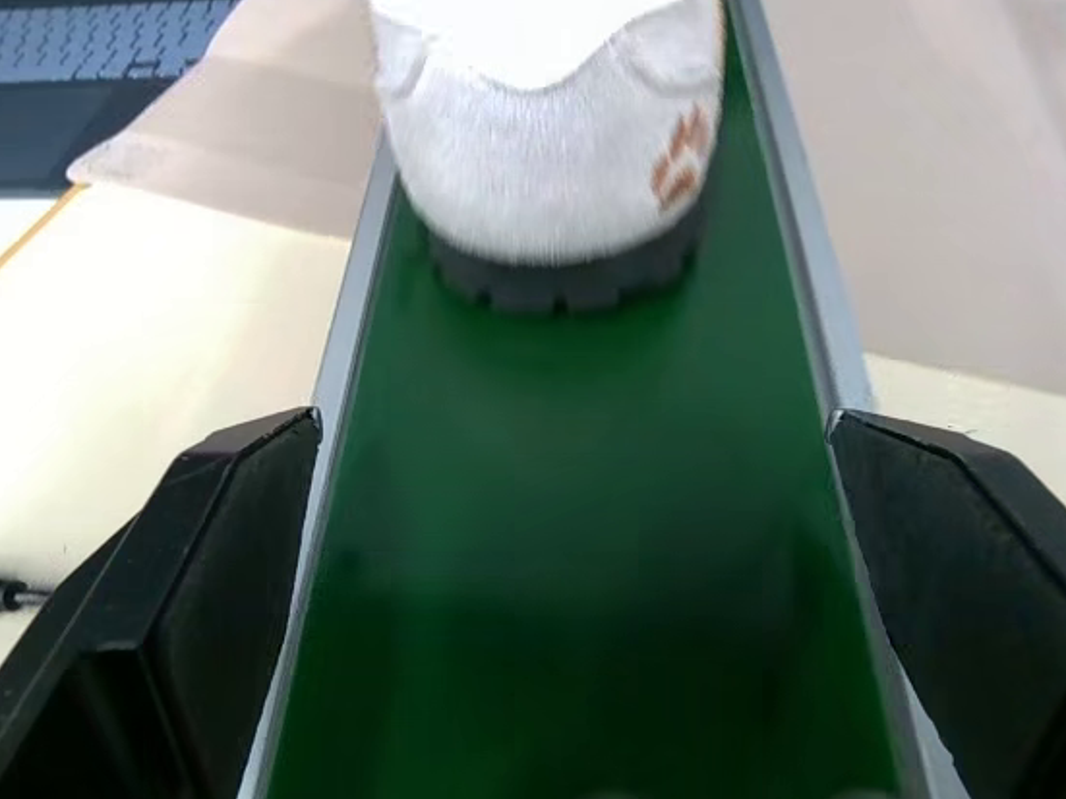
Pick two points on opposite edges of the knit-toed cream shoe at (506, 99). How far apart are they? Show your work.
Real size ≈ 5.4 cm
Edge pixels: (378, 99), (720, 99)
Apparent size = 720 − 378 = 342 px
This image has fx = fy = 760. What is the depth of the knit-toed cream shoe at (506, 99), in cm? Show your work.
Distance = focal length × real size / apparent size = 760 × 5.4 / 342 = 12.0 cm
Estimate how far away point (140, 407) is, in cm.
21.2
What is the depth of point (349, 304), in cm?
14.2
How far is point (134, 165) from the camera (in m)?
0.282
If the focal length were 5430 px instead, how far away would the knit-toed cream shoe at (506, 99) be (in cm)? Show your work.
Distance = focal length × real size / apparent size = 5430 × 5.4 / 342 = 85.7 cm
